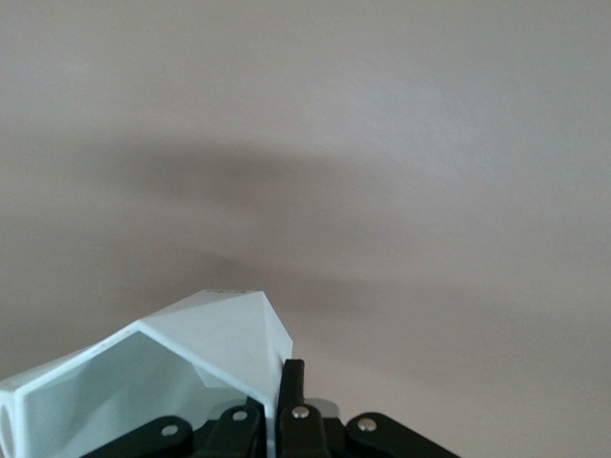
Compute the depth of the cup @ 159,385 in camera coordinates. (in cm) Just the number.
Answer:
17
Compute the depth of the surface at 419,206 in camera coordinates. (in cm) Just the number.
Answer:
27
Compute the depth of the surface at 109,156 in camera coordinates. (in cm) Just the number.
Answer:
28
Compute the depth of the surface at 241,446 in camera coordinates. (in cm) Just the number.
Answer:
10
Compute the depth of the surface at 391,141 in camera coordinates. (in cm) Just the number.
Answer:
26
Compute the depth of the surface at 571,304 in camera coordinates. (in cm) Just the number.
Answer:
27
